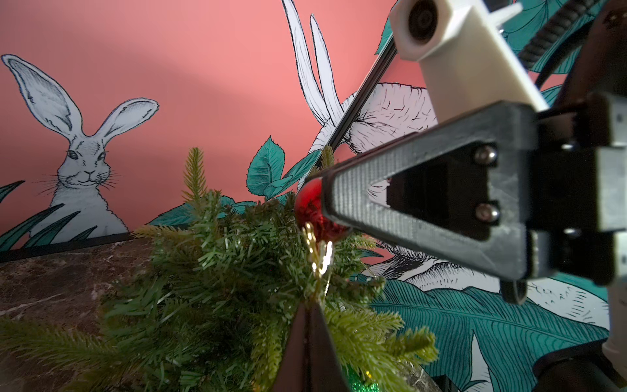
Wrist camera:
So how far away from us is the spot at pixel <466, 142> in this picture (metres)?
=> 0.079 m, roughly.
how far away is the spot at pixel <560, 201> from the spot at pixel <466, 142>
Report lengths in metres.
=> Somewhere around 0.037 m.
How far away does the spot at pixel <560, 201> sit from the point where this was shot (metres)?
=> 0.077 m, roughly.
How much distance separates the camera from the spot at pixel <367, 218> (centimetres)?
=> About 7.9 cm from the camera.
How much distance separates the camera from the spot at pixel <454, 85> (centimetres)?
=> 11.8 cm from the camera.
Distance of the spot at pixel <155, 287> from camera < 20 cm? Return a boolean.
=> true
